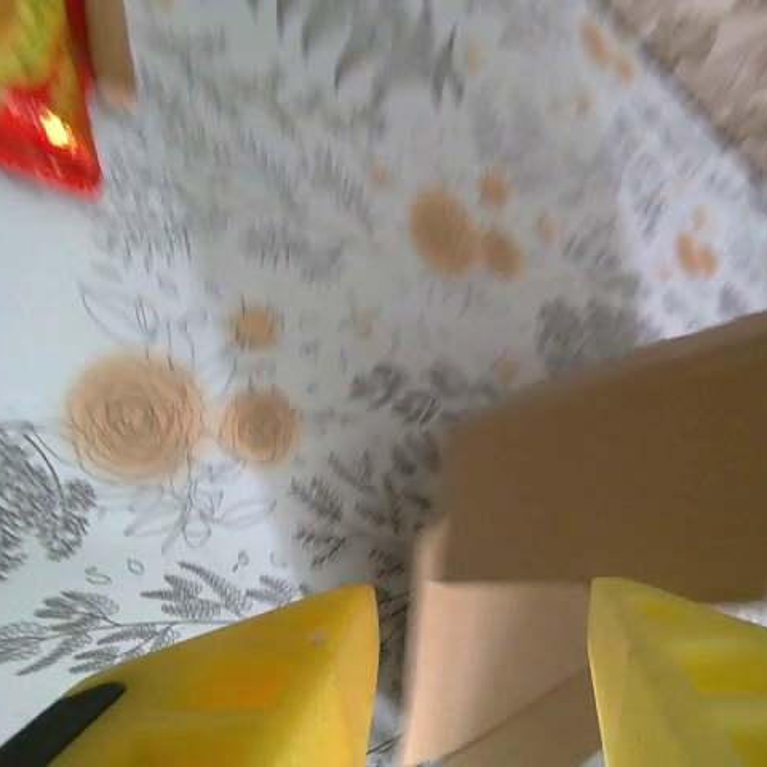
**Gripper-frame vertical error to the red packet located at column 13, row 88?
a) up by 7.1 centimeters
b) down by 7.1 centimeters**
a) up by 7.1 centimeters

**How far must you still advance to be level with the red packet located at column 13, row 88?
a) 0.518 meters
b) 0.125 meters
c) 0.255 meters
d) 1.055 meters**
b) 0.125 meters

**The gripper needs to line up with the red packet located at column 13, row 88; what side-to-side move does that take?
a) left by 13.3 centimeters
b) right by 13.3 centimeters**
a) left by 13.3 centimeters

